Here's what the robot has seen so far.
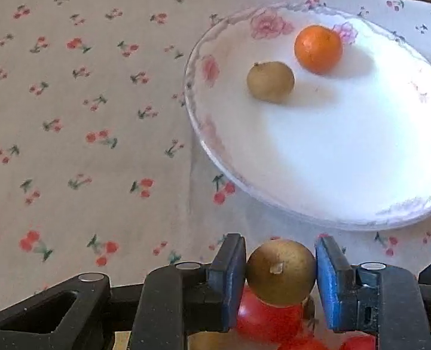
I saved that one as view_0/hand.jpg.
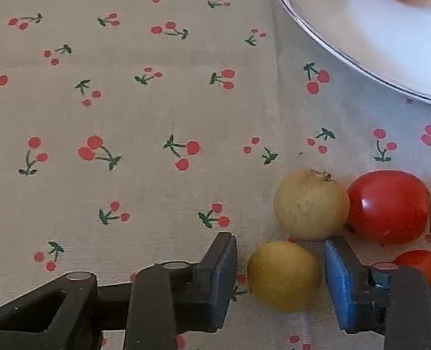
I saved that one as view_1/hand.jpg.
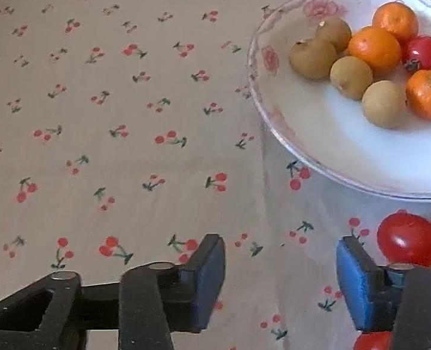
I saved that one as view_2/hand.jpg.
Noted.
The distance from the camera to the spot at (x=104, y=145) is 27.0 cm.
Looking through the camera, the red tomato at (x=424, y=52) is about 26.6 cm away.
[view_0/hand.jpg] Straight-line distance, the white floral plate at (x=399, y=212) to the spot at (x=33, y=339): 20.9 cm.
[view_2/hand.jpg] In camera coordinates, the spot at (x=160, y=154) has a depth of 26.6 cm.
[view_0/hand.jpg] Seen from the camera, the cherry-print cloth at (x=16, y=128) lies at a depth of 26.0 cm.
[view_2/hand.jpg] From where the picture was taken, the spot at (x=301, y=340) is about 20.6 cm away.
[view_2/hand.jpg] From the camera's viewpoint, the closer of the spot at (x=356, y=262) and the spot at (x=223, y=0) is the spot at (x=356, y=262).
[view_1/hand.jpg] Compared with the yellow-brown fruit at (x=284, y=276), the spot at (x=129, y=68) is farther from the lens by 6.3 cm.
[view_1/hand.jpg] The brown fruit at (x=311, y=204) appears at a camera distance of 16.3 cm.
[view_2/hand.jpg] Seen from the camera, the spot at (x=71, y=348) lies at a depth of 7.8 cm.
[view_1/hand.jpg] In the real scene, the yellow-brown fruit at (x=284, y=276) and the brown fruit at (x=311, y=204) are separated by 3.1 cm, point to point.
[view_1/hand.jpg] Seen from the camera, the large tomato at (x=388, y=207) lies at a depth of 16.3 cm.
